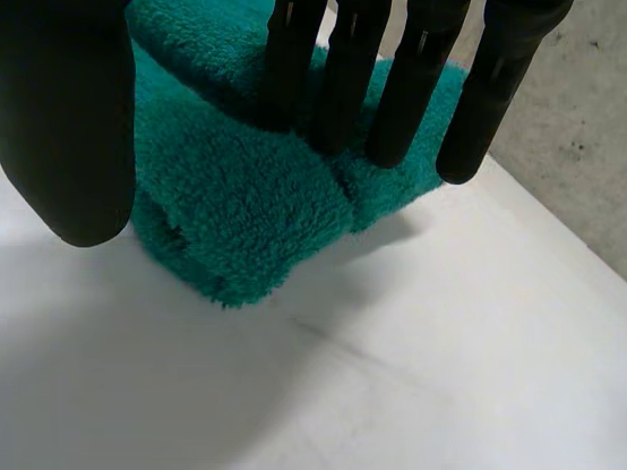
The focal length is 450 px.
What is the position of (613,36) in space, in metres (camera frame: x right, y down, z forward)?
(0.340, -0.225, 0.511)

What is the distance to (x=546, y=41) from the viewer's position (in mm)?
547

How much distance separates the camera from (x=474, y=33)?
59.0 cm

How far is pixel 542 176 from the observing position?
577mm

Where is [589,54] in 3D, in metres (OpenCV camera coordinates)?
(0.322, -0.211, 0.527)

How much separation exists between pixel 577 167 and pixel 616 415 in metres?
0.379

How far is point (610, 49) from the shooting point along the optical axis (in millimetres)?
515

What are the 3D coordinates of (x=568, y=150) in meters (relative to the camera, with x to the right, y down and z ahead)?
(0.312, -0.104, 0.555)

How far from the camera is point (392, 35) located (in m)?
0.649

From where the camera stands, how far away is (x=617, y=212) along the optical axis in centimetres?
54.0

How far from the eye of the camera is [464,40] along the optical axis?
1.962 feet

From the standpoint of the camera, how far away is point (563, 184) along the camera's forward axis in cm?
56.5

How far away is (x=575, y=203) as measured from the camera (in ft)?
1.841
